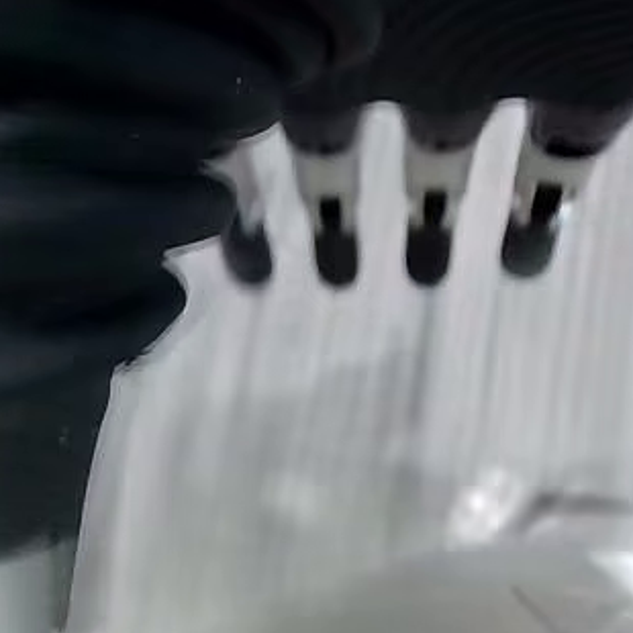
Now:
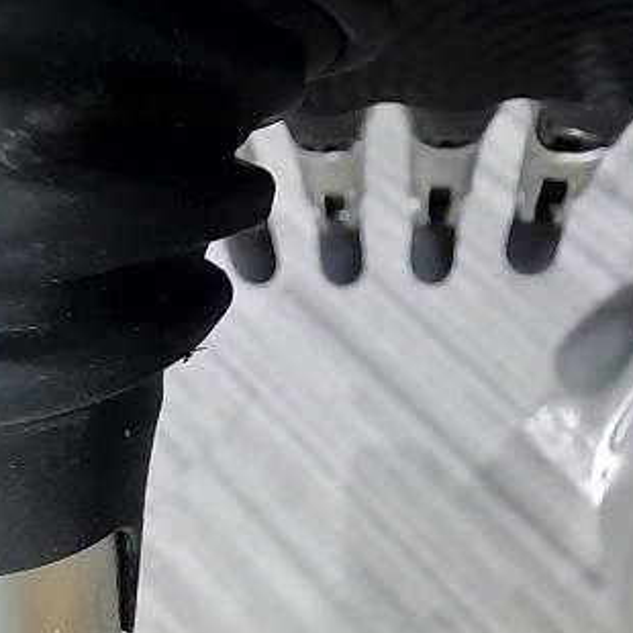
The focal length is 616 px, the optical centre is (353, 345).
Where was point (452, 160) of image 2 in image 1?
on the gripper
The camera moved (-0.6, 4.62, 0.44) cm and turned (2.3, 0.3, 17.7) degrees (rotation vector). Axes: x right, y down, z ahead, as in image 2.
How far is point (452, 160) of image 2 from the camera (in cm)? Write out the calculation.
In image 1: it moves with the camera, so can't triangulate
Depth by eye ≈ 12.0 cm
